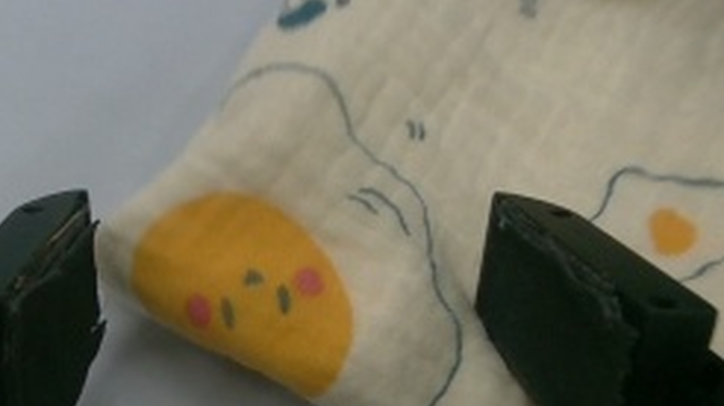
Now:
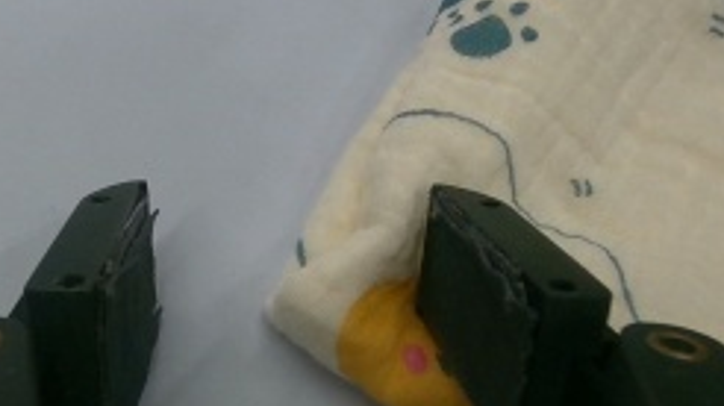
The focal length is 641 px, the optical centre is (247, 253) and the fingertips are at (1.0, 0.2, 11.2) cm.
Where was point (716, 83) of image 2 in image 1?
[531, 59]
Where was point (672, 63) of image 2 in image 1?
[488, 42]
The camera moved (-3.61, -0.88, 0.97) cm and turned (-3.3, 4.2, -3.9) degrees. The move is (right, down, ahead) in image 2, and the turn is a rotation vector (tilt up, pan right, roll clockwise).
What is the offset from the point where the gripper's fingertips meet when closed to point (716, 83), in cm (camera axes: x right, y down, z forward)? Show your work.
In image 1: (531, 59)
Lens distortion: small
Without the rotation = (531, 59) rotated by (3.3, -4.2, 3.9) degrees = (494, 43)
Parallax in x = 494 - 716 = -222 px
Pixels from centre = 494 - 247 = 247 px
Depth = (focal length * move right - pixels from centre * move ahead) / parallax = (641 * (-3.61) - 247 * 0.97) / (-222) = (-2314.01 - 239.59) / (-222) = -2553.6 / (-222) = 11.5 cm
Right of the camera = (x - centre x) * depth / focal length = (716 - 247) * 11.5 / 641 = 8.4 cm
Down from the camera = (y - centre y) * depth / focal length = (83 - 253) * 11.5 / 641 = -3.0 cm
Offset = (right, down, depth) - fingertips = (8.4, -3.0, 11.5) - (1.0, 0.2, 11.2) = (7.4, -3.2, 0.3) cm
If I closed now, would that point be between the fingertips? no
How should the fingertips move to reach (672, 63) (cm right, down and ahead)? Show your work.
In image 1: (488, 42)
Lens distortion: small
Without the rotation = (488, 42) rotated by (3.3, -4.2, 3.9) degrees = (455, 22)
Parallax in x = 455 - 672 = -217 px
Pixels from centre = 455 - 247 = 208 px
Depth = (focal length * move right - pixels from centre * move ahead) / parallax = (641 * (-3.61) - 208 * 0.97) / (-217) = (-2314.01 - 201.76) / (-217) = -2515.77 / (-217) = 11.6 cm
Right of the camera = (x - centre x) * depth / focal length = (672 - 247) * 11.6 / 641 = 7.7 cm
Down from the camera = (y - centre y) * depth / focal length = (63 - 253) * 11.6 / 641 = -3.4 cm
Offset = (right, down, depth) - fingertips = (7.7, -3.4, 11.6) - (1.0, 0.2, 11.2) = (6.7, -3.6, 0.4) cm
If I closed now, would that point be between the fingertips? no
